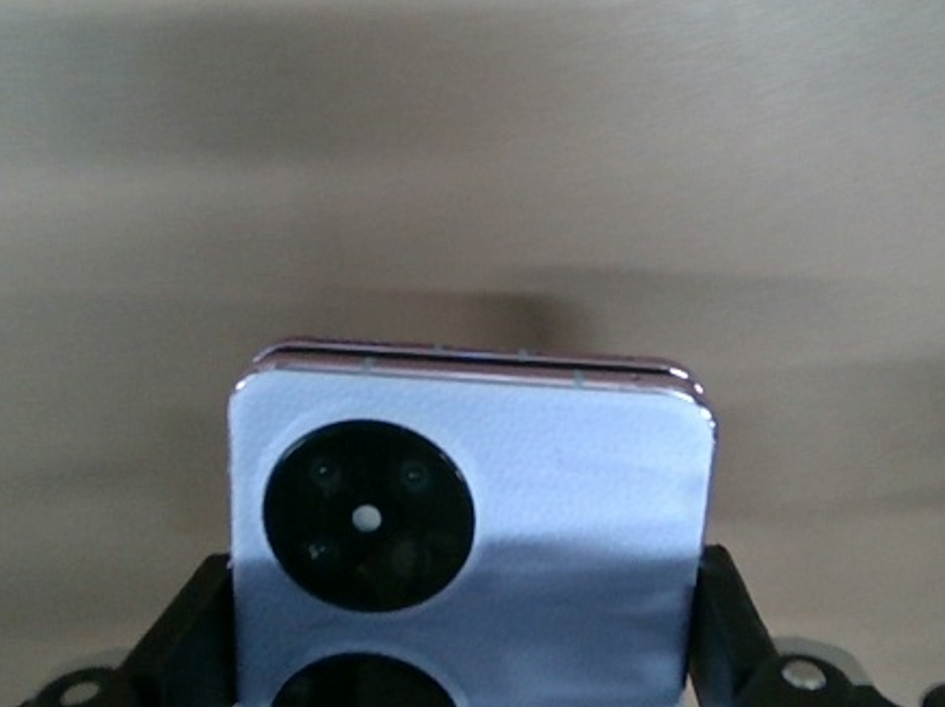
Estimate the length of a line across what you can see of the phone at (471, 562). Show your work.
Actual size ≈ 7.3 cm
Opposite edges: (232, 562), (697, 562)
Apparent size = 697 − 232 = 465 px
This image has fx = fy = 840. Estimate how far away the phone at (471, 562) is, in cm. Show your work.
Distance from the camera = focal length × actual size / apparent size = 840 × 7.3 / 465 = 13.2 cm
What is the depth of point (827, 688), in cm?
10.5
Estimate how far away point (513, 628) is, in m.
0.132
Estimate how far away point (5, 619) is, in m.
0.204
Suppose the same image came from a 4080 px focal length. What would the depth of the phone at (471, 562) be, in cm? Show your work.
Distance from the camera = focal length × actual size / apparent size = 4080 × 7.3 / 465 = 64.1 cm
